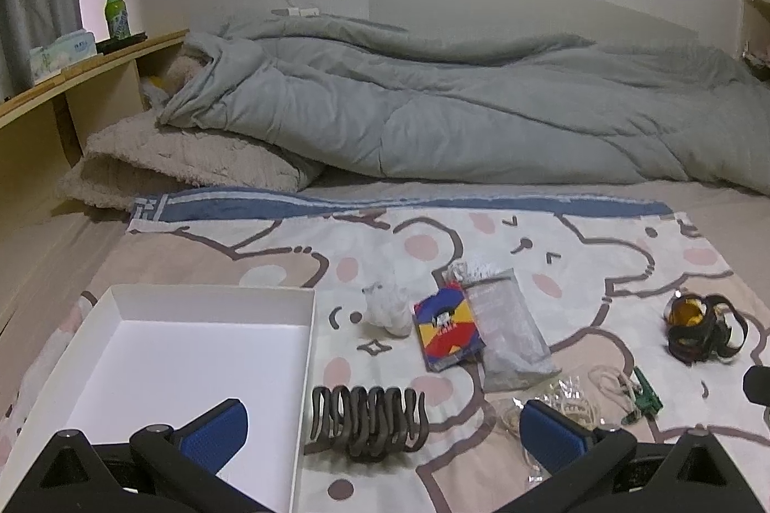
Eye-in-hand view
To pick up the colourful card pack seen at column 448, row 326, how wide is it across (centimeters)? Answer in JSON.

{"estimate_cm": 6.3}

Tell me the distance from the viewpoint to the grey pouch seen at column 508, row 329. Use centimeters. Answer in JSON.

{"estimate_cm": 41.5}

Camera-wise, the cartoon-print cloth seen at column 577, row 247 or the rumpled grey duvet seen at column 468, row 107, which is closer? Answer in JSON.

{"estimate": "cartoon-print cloth"}

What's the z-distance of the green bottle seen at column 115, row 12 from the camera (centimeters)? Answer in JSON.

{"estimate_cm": 78.5}

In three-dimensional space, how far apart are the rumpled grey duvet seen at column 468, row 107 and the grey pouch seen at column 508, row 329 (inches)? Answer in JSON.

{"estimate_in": 20.8}

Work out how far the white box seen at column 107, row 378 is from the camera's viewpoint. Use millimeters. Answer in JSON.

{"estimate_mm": 390}

